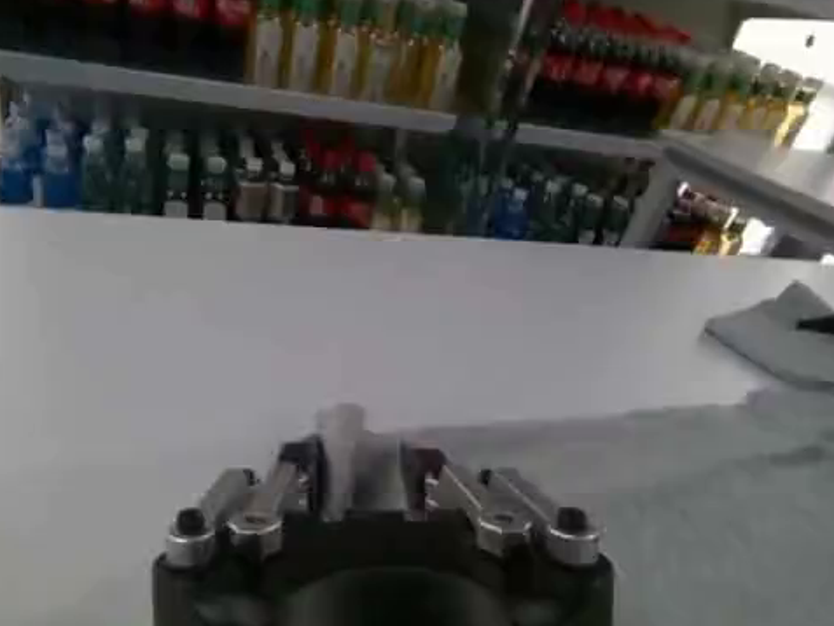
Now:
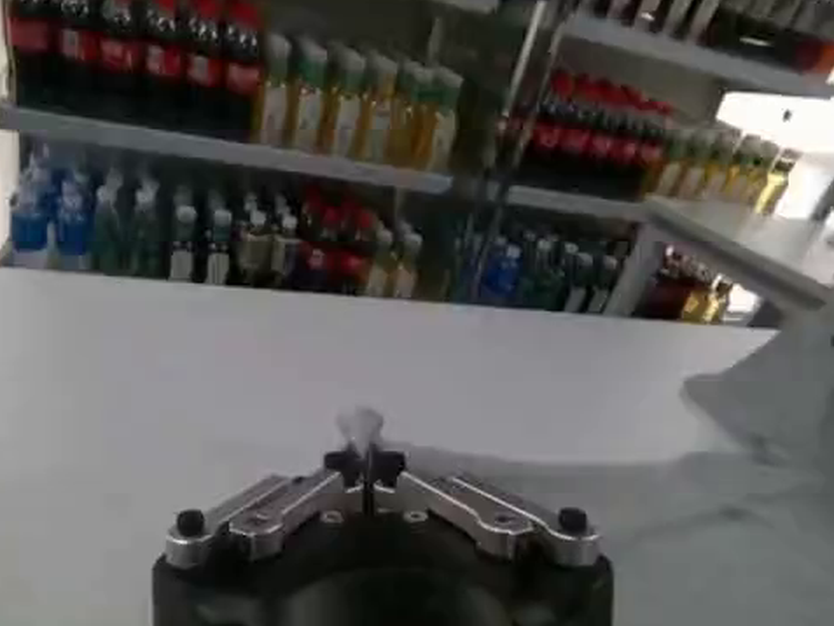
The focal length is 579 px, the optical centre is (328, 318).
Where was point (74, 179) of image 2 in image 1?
[58, 126]
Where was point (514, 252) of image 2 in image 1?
[521, 195]
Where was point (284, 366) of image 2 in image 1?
[291, 310]
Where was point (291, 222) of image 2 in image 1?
[288, 168]
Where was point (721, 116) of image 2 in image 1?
[739, 44]
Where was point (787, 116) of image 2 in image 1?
[810, 41]
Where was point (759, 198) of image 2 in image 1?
[778, 131]
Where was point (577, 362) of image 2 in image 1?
[608, 301]
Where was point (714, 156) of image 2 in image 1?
[732, 87]
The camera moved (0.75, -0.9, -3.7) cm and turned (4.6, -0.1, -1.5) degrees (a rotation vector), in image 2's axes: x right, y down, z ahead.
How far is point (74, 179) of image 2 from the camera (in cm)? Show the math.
Match in image 1: (58, 126)
Lens distortion: small
With the camera's turn undone = (58, 126) rotated by (-4.6, 0.1, 1.5) degrees = (70, 170)
Shift in y = 170 - 179 = -9 px, too small to triangulate
Estimated depth ≈ 117.3 cm
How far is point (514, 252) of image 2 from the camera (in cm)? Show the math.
Match in image 1: (521, 195)
Lens distortion: small
With the camera's turn undone = (521, 195) rotated by (-4.6, 0.1, 1.5) degrees = (522, 248)
Shift in x = 522 - 514 = 8 px, too small to triangulate
Estimated depth ≈ 138.4 cm
